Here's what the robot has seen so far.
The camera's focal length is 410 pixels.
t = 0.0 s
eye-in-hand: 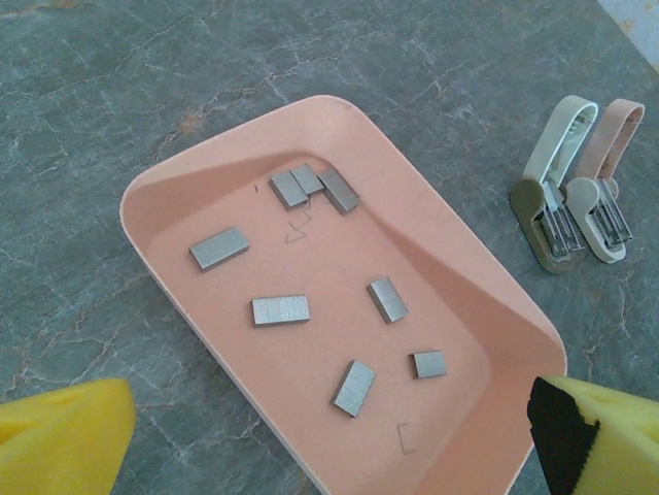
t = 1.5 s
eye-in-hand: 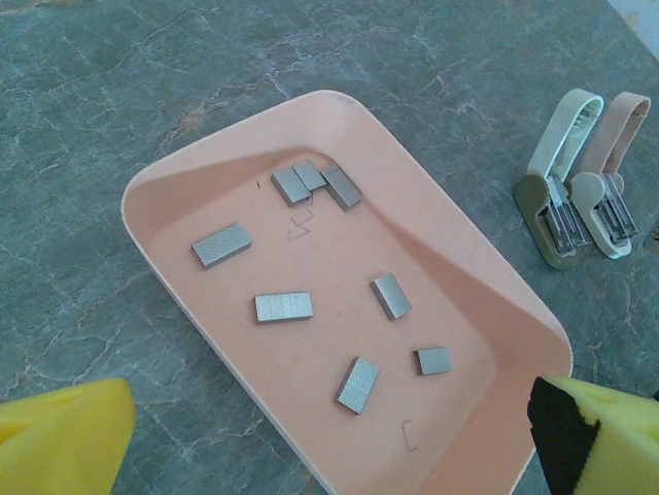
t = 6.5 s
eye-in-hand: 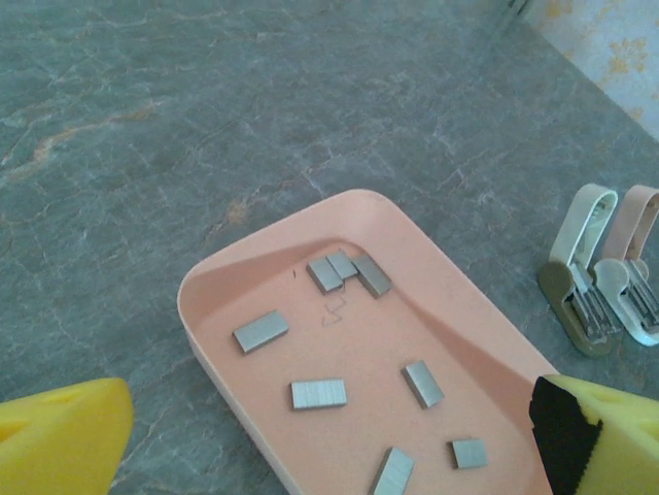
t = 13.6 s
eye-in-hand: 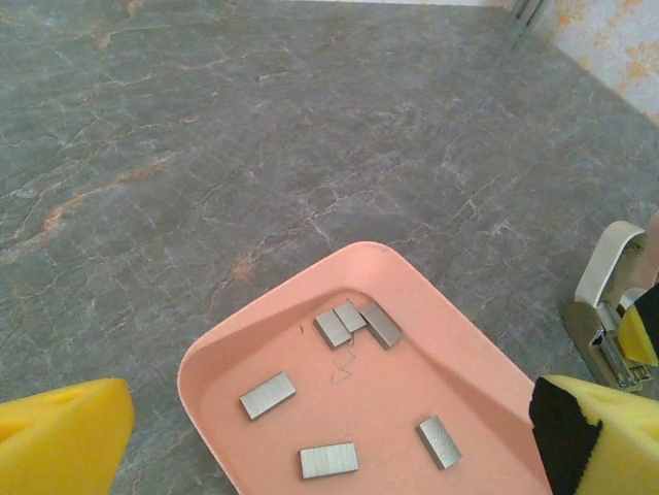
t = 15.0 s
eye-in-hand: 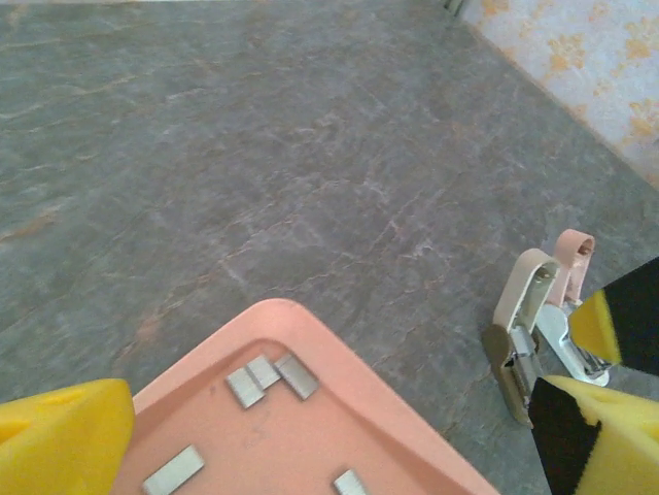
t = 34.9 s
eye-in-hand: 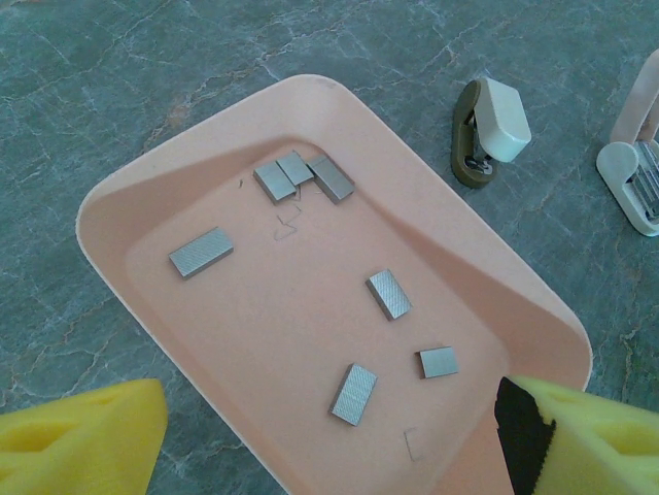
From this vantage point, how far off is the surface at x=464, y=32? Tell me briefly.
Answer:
30.1 cm.
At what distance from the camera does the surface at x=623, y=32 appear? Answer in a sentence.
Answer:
I'd say 36.2 cm.
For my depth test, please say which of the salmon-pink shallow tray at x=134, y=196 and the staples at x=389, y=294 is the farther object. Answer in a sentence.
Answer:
The staples are the farther one.
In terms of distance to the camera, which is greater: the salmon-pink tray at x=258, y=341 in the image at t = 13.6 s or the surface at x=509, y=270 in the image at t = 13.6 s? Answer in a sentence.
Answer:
That would be the surface at x=509, y=270 in the image at t = 13.6 s.
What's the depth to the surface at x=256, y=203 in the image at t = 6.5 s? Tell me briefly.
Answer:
About 25.5 cm from the camera.
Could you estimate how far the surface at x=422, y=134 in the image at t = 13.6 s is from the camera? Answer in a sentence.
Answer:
It's roughly 37.5 cm from the lens.
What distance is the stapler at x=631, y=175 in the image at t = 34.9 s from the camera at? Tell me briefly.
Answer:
26.3 cm.
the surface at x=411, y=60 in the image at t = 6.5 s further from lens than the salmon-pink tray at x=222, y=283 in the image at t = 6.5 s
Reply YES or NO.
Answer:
YES
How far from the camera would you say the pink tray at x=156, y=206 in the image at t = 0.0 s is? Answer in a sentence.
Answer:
I'd estimate 17.1 cm.
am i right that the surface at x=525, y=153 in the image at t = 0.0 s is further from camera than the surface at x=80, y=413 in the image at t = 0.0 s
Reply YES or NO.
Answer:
YES
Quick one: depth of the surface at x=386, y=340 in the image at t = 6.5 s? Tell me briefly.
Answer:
Estimated at 22.5 cm.
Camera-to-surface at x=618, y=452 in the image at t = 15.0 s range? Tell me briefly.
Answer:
Roughly 6.6 cm.
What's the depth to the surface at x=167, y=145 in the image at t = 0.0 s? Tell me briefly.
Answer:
Depth: 21.2 cm.
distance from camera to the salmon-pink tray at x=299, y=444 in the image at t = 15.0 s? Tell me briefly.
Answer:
21.6 cm.
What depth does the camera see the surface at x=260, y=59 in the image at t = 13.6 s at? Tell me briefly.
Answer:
Depth: 39.0 cm.
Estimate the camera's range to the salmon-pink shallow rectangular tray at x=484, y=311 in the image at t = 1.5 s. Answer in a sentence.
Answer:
The salmon-pink shallow rectangular tray at x=484, y=311 in the image at t = 1.5 s sits about 21.5 cm away.
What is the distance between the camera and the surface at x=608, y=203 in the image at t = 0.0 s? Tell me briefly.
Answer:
About 29.8 cm from the camera.
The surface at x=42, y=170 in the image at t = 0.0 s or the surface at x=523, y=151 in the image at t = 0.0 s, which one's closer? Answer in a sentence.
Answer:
It's the surface at x=42, y=170 in the image at t = 0.0 s.
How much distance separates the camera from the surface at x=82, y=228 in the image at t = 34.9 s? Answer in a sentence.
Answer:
I'd say 13.3 cm.
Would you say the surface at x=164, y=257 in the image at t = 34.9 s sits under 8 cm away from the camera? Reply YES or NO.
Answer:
NO
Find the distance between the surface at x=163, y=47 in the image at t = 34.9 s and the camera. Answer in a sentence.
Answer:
It's 22.5 cm away.
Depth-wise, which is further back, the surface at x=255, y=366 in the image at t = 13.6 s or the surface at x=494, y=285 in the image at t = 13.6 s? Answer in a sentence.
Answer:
It would be the surface at x=494, y=285 in the image at t = 13.6 s.
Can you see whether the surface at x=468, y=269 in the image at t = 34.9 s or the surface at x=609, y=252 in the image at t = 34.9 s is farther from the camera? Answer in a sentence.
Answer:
The surface at x=609, y=252 in the image at t = 34.9 s is further away.
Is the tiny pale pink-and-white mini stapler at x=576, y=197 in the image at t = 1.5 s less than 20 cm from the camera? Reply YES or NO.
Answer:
NO
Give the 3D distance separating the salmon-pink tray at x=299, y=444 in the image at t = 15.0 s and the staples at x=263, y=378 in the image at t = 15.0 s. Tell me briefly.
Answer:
Roughly 4.0 cm in a straight line.
